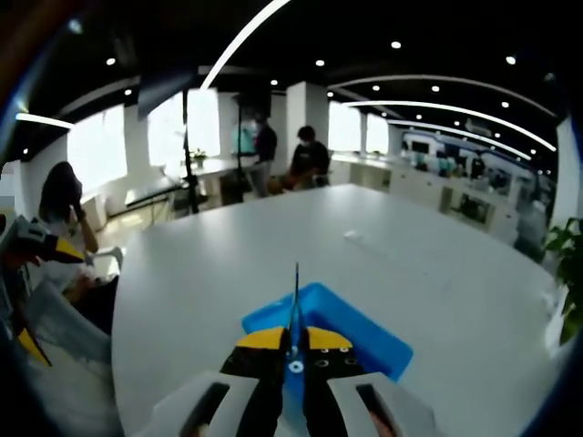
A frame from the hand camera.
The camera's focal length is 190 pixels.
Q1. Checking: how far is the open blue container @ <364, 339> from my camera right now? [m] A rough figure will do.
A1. 0.21

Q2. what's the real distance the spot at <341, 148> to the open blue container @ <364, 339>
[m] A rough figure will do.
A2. 5.50

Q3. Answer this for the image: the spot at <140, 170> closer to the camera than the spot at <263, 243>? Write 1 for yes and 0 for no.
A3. 0

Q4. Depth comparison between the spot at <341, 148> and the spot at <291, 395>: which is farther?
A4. spot at <341, 148>

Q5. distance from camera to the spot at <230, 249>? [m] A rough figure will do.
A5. 0.45

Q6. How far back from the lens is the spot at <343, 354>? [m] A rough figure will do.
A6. 0.07

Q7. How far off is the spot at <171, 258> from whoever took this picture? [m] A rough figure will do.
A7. 0.41

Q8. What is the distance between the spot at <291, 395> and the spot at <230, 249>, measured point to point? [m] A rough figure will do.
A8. 0.36

